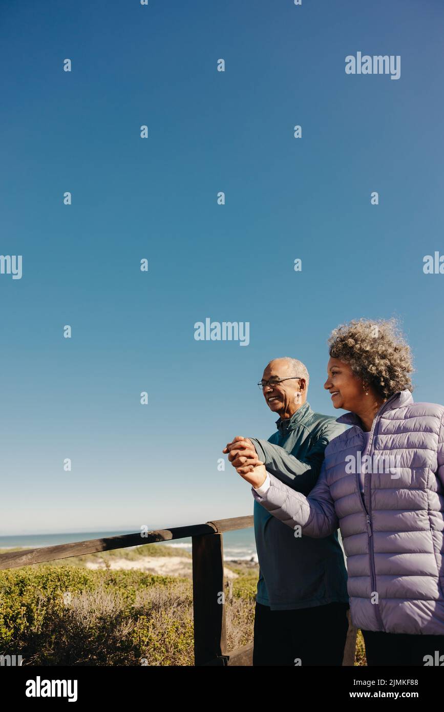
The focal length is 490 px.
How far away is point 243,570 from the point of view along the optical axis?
11883mm

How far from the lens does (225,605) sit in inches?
120

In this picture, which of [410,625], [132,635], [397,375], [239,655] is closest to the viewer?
[410,625]

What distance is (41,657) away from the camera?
335cm

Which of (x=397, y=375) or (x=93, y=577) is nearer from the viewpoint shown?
(x=397, y=375)

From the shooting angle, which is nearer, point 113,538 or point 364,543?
point 364,543

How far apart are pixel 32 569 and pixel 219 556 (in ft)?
8.40

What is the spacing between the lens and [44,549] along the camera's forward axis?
2154mm

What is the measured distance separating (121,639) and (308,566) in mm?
2141

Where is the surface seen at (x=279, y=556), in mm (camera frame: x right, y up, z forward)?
(265, -927, 2275)

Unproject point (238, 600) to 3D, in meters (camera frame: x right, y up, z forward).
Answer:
(0.18, -2.62, 5.27)

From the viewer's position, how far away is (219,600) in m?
2.99

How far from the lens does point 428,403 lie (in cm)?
189

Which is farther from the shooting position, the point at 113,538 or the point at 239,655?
the point at 239,655

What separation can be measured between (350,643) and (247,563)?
20.8 m

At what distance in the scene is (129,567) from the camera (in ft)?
53.1

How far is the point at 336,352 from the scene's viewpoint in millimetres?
2193

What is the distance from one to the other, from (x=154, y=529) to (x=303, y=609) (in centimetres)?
90

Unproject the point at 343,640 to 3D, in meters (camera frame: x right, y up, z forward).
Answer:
(0.55, -1.27, 2.21)

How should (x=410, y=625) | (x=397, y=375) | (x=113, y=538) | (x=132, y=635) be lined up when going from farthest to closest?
1. (x=132, y=635)
2. (x=113, y=538)
3. (x=397, y=375)
4. (x=410, y=625)

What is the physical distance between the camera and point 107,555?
63.1 feet

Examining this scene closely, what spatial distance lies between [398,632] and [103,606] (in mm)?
2812

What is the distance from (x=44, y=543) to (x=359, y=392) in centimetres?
4568
